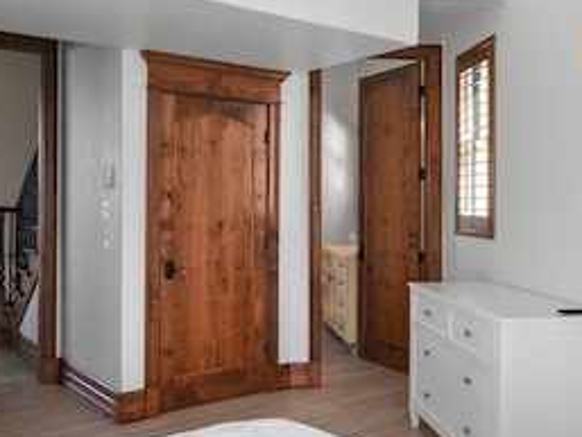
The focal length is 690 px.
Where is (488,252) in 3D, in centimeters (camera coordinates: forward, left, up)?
(404, -117, -19)

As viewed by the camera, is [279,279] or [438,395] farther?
[279,279]

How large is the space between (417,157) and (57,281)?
2.64 meters

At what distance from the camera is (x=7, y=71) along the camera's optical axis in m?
6.78

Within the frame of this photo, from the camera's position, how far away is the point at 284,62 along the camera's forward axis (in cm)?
430

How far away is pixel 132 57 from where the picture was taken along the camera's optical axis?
405 centimetres

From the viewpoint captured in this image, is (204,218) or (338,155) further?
(338,155)

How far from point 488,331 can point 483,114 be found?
1.56m

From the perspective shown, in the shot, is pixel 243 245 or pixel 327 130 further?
pixel 327 130

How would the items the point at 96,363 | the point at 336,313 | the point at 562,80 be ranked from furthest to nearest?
the point at 336,313, the point at 96,363, the point at 562,80

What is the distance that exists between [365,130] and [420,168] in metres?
0.85

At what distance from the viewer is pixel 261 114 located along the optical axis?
4609 millimetres

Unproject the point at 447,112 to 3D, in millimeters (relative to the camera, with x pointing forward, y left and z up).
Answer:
(4563, -1062, 726)

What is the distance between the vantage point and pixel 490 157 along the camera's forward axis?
12.9 ft

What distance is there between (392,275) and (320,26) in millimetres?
2376

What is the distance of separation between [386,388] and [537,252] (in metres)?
1.72

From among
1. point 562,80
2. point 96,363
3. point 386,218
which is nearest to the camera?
point 562,80

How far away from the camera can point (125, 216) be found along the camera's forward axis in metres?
4.10

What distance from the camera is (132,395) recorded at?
4.11 meters

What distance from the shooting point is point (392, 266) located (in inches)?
202

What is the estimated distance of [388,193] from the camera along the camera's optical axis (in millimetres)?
5177

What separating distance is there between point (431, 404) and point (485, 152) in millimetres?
1459

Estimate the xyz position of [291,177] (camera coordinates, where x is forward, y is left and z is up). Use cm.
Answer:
(475, -1, 29)
